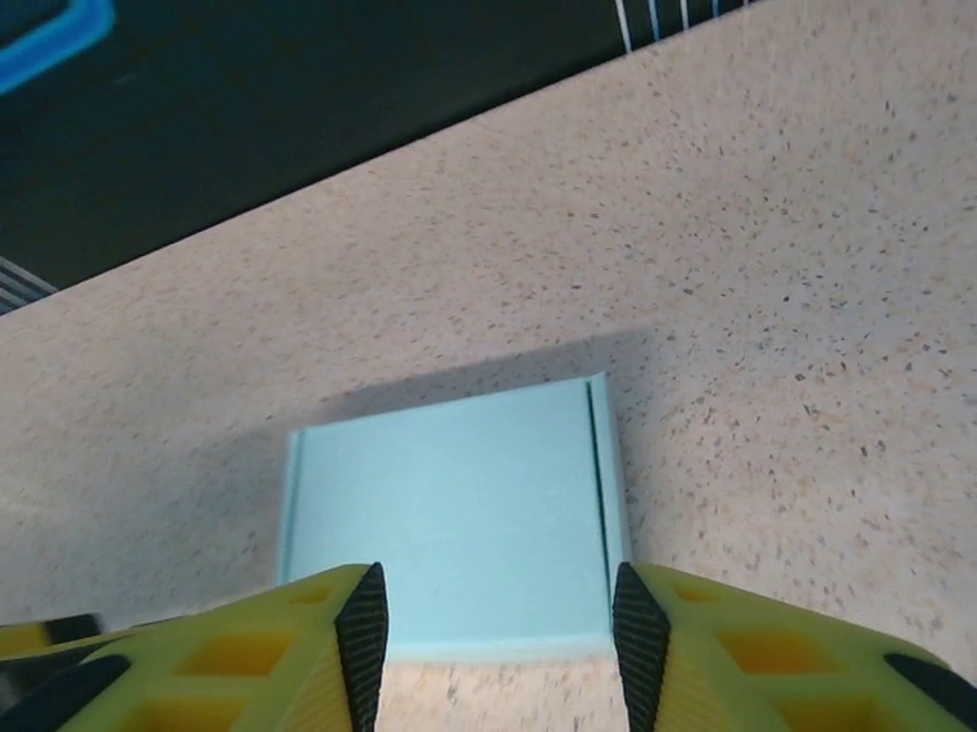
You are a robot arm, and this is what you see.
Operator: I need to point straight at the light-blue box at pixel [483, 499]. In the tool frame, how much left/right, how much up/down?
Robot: left 0.5 cm, then down 8.2 cm
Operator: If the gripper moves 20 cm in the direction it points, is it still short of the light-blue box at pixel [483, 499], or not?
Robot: nope
